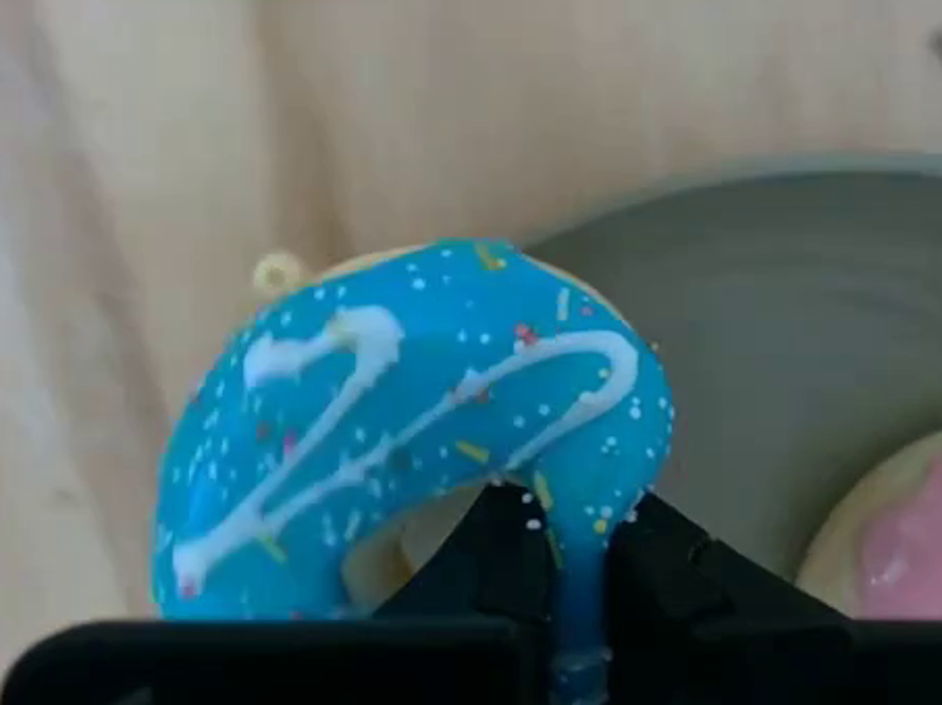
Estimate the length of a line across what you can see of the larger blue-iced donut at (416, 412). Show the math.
Real size ≈ 5.8 cm
Opposite edges: (199, 389), (629, 519)
Apparent size = √((629 - 199)² + (519 - 389)²) = 449 px
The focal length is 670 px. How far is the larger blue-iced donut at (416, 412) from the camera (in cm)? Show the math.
Depth = focal length · real size / apparent size = 670 · 5.8 / 449 = 8.7 cm
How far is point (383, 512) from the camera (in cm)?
8.4
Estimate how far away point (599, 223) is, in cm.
11.4
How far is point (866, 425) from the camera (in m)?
0.12
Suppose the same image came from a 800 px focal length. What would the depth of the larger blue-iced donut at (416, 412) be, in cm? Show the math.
Depth = focal length · real size / apparent size = 800 · 5.8 / 449 = 10.3 cm
